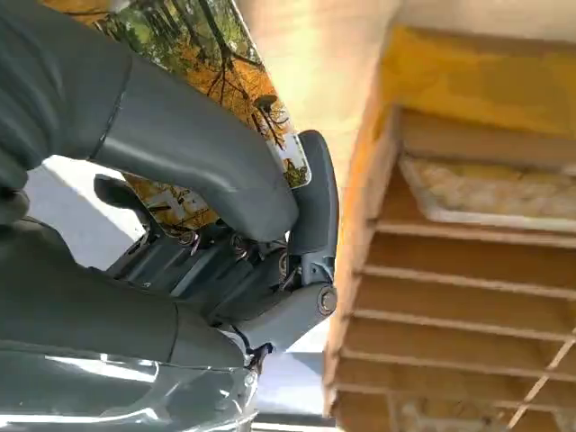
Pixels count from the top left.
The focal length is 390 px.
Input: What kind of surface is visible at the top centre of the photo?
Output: A light tan, wood-like surface
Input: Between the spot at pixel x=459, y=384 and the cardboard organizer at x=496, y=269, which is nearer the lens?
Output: the cardboard organizer at x=496, y=269
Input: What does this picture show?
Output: A dark grey robot hand holds a card or picture printed with autumn trees, beside a brown organizer divided into slots.
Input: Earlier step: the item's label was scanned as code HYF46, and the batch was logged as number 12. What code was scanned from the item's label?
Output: HYF46
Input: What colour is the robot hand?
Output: Dark grey
